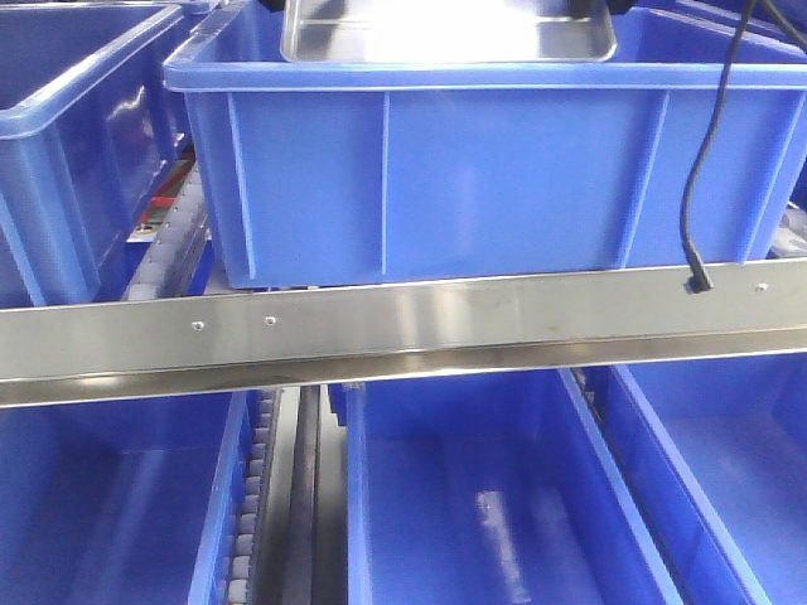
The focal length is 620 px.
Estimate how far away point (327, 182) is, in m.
0.448
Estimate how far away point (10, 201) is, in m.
0.439
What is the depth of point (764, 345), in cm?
57.3
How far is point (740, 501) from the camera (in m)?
0.957
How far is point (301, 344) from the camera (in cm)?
51.6
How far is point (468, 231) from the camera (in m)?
0.473
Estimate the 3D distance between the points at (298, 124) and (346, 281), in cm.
12.9
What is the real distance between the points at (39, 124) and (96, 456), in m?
0.779
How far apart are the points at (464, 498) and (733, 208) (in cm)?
64.3
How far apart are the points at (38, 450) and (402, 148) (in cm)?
83.8
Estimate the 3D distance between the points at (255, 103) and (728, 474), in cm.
96.1
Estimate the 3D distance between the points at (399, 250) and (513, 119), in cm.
12.9
